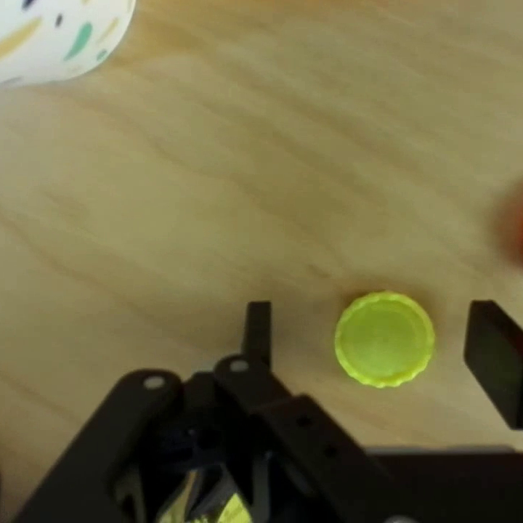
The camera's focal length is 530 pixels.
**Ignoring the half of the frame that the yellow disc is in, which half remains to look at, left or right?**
Left

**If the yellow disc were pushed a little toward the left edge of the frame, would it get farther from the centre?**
No

